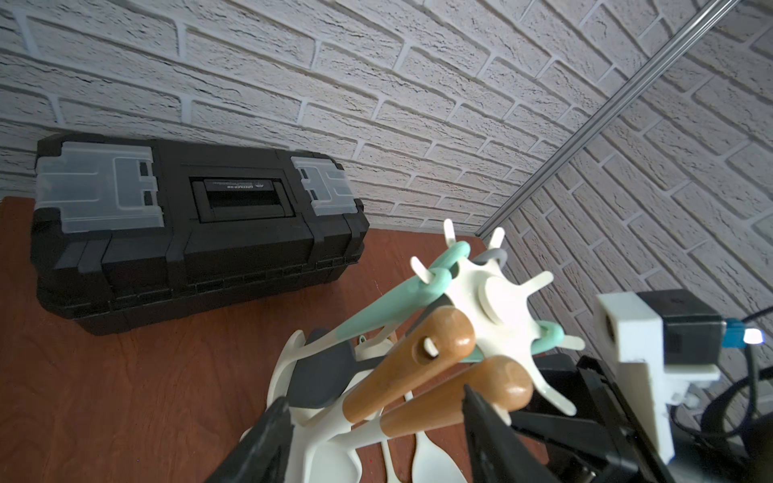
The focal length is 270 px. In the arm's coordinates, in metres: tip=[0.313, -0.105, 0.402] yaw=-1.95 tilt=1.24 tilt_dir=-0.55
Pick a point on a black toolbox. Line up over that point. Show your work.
Black toolbox: at (173, 228)
Where the gripper would land: (254, 480)
Offset right in the image ~ -0.171 m
Offset up in the image ~ 0.207 m
Image right, in the arm's axes = (cos(yaw), sin(yaw)) = (cos(-1.95), sin(-1.95)) = (-0.370, -0.929)
Image up, in the arm's axes = (-sin(yaw), cos(yaw)) = (0.929, -0.370)
Move = offset right * image right + offset up * image up = -0.171 * (-0.370, -0.929) + 0.207 * (0.929, -0.370) = (0.256, 0.082) m
Target = tip + move = (0.313, -0.105) + (0.256, 0.082) = (0.569, -0.023) m
Length of the move = sqrt(0.256**2 + 0.082**2) = 0.269 m
Lined up already (within 0.02 m)? 0.269 >= 0.02, so no
